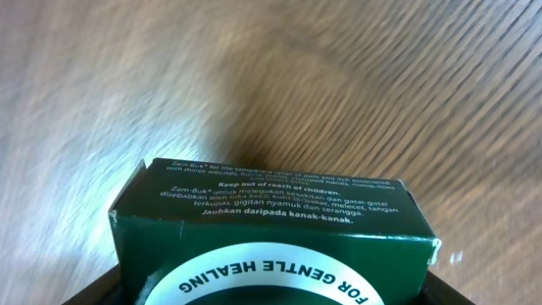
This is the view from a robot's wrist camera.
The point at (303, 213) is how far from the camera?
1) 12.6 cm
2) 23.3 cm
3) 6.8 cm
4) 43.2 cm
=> 3)
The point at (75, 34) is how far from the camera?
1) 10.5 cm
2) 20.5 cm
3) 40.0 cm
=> 1)
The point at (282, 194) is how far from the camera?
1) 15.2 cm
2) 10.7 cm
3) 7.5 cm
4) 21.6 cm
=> 3)
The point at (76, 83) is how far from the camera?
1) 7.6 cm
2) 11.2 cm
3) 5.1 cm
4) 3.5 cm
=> 2)
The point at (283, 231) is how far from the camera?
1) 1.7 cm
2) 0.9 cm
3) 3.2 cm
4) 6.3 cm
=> 4)
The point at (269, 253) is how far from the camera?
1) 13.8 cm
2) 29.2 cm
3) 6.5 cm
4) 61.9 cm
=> 3)
